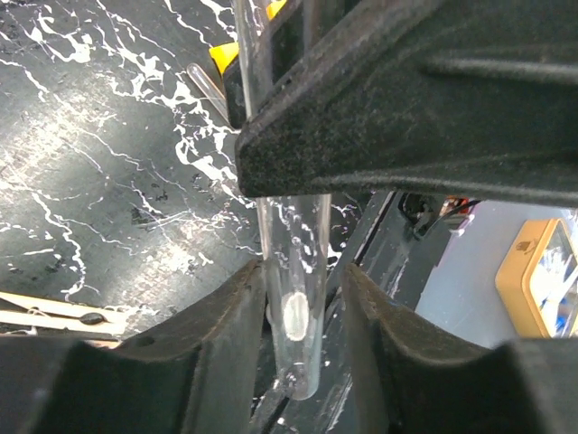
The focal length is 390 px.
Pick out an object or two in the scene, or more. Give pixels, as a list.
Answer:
- clear glass tube (295, 271)

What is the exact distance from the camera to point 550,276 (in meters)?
0.68

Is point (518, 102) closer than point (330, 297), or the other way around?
point (518, 102)

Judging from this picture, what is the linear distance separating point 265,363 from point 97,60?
310mm

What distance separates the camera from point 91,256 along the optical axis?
309 mm

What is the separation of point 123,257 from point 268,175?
28.9cm

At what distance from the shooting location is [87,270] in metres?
0.31

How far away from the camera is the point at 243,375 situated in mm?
104

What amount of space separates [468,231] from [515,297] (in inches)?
5.71

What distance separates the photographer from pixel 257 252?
15.44 inches

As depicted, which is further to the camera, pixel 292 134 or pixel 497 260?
pixel 497 260

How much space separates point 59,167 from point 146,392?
302 mm

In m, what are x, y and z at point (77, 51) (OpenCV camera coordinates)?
(-0.166, -0.130, 0.313)

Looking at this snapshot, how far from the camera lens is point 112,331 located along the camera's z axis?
30.0 cm

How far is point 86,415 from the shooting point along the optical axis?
3.7 cm

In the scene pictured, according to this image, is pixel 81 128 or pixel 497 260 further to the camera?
pixel 497 260

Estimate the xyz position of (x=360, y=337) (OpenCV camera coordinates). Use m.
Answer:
(0.018, 0.030, 0.098)

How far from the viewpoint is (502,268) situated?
65.2cm
